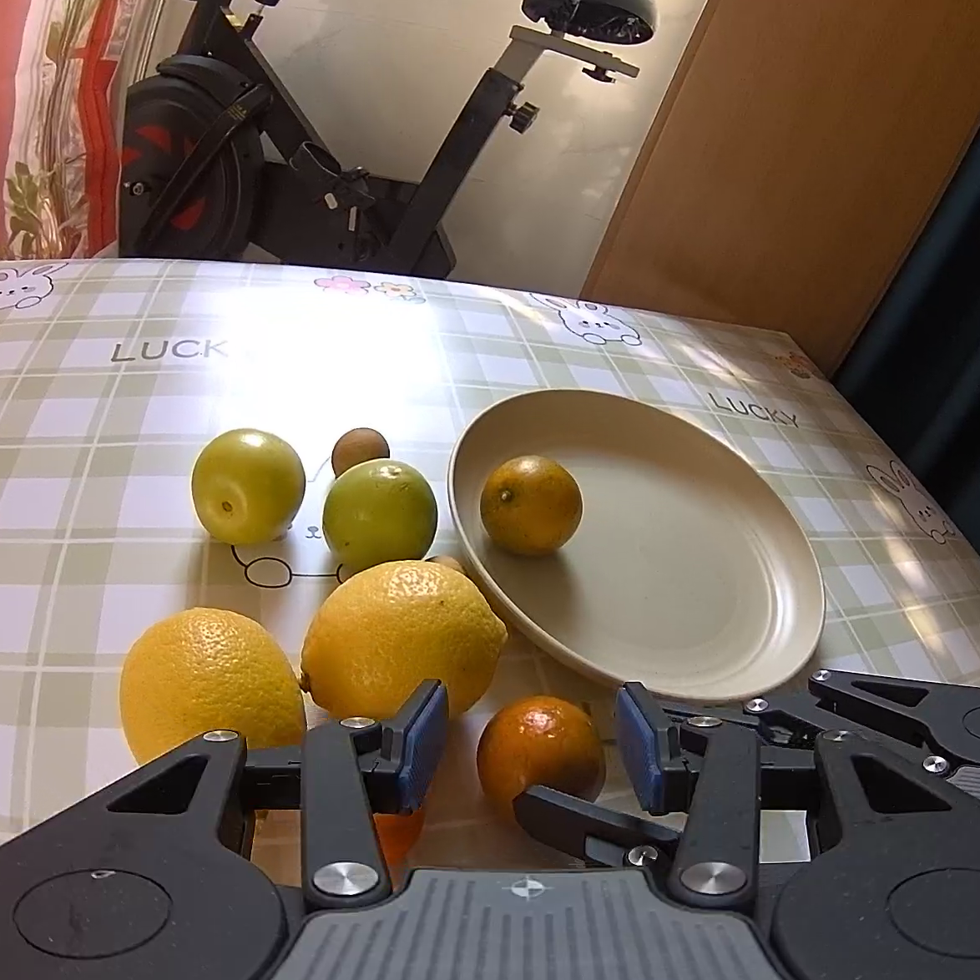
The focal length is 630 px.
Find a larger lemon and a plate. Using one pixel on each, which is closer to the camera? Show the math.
Larger lemon: pixel (401, 635), depth: about 17.4 cm
Plate: pixel (751, 618), depth: about 28.5 cm
Compare the depths: 17.4 < 28.5
Answer: larger lemon
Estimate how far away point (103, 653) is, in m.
0.181
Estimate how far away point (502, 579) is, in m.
0.254
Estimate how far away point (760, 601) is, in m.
0.295
